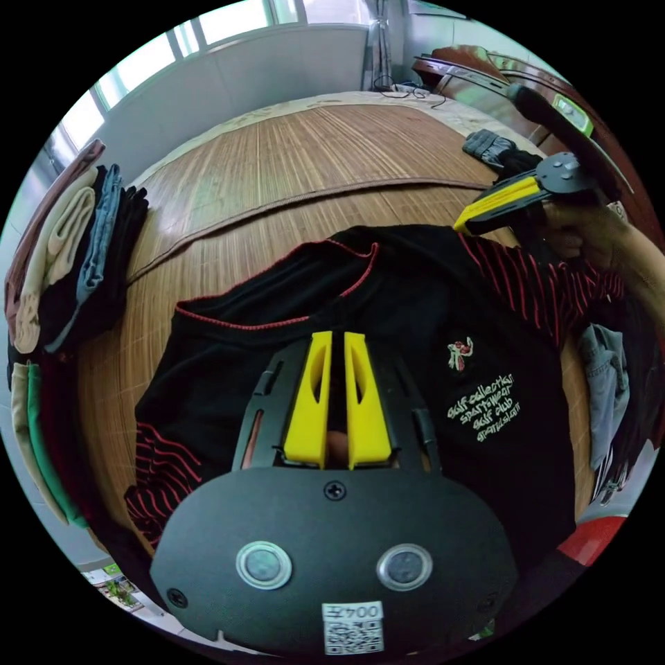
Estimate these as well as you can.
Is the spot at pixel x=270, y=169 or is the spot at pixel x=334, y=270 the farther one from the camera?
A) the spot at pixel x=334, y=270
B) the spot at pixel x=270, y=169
B) the spot at pixel x=270, y=169
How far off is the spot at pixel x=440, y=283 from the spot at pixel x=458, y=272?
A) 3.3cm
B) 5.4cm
A) 3.3cm
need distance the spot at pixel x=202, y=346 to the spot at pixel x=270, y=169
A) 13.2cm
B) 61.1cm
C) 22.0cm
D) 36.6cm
D) 36.6cm
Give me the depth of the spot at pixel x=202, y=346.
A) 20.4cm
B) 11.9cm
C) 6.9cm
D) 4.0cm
A) 20.4cm
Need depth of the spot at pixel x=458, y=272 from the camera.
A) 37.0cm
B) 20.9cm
B) 20.9cm
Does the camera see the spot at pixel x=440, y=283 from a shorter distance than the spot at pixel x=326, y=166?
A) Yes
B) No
A) Yes
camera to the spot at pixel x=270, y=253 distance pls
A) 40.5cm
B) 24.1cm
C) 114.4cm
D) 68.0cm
B) 24.1cm
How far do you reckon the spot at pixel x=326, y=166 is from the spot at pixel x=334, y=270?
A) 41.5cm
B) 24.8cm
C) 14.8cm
B) 24.8cm
